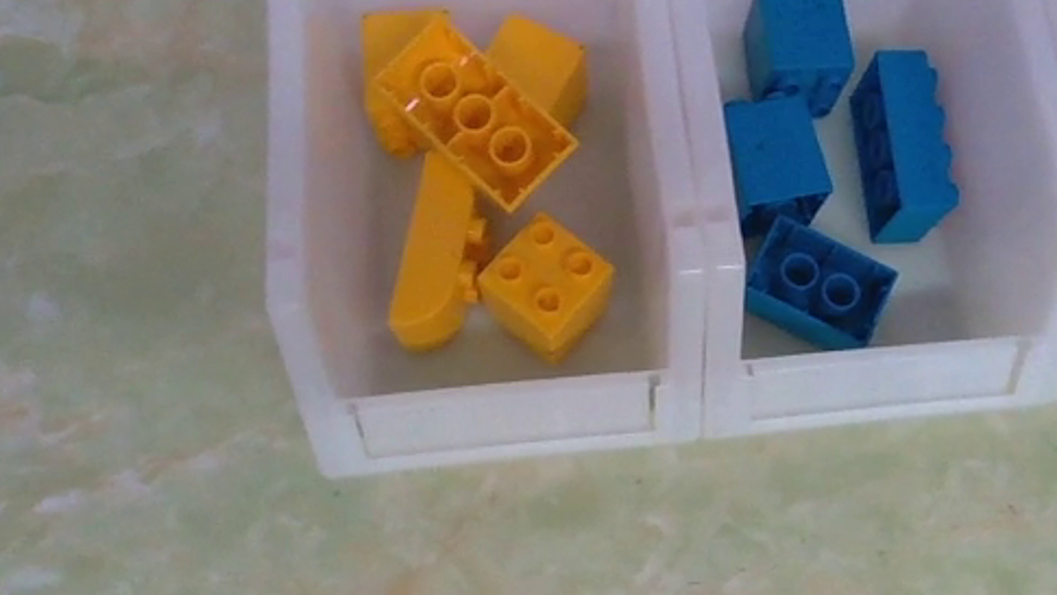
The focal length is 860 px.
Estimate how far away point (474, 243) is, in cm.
29.3
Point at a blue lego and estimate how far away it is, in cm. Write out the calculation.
Location: (898, 118)
Edges: (887, 50), (918, 239)
Size in pixels = sqrt((918 - 887)**2 + (239 - 50)**2) = 192 px
Actual size ~ 7.1 cm
Depth = focal length * actual size / size in pixels = 860 * 7.1 / 192 = 31.8 cm
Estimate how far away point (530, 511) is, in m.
0.298
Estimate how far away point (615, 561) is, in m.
0.295
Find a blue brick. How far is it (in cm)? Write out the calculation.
Location: (816, 286)
Edges: (795, 334), (838, 245)
Size in pixels = sqrt((838 - 795)**2 + (334 - 245)**2) = 99 px
Actual size ~ 3.6 cm
Depth = focal length * actual size / size in pixels = 860 * 3.6 / 99 = 31.3 cm
